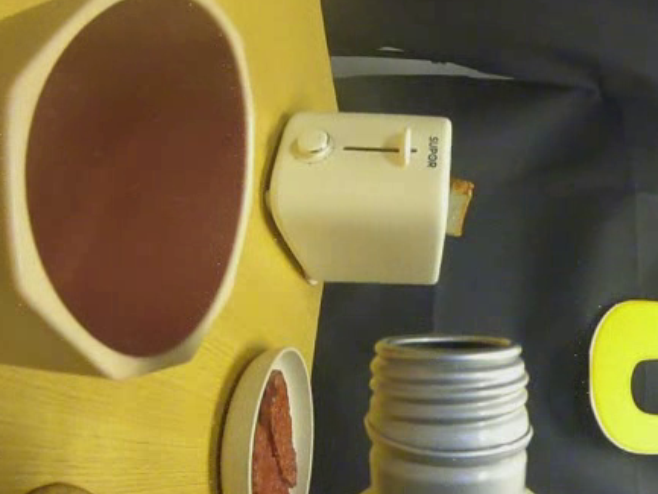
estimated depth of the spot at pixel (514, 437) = 7.6 cm
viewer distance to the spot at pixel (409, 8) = 89.6 cm
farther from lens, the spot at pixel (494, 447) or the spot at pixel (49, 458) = the spot at pixel (49, 458)
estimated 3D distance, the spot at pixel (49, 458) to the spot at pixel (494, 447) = 16.8 cm
